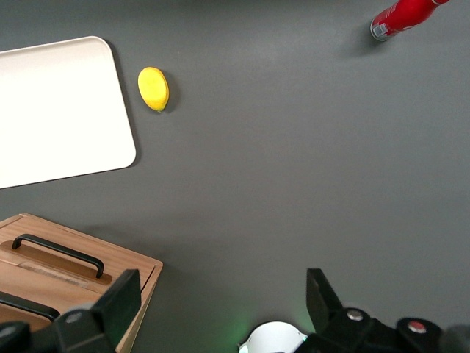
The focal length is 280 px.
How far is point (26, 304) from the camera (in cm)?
39.0
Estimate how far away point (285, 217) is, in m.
0.661
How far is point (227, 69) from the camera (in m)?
0.587
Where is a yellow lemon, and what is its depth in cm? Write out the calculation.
Position in the image: (152, 84)
Edge pixels: (144, 68), (163, 107)
Size in pixels = sqrt((163 - 144)**2 + (107 - 68)**2) = 43 px
True size ~ 8.2 cm
Depth = focal length * true size / size in pixels = 280 * 8.2 / 43 = 53.4 cm
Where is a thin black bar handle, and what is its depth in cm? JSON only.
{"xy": [34, 239], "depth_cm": 53.0}
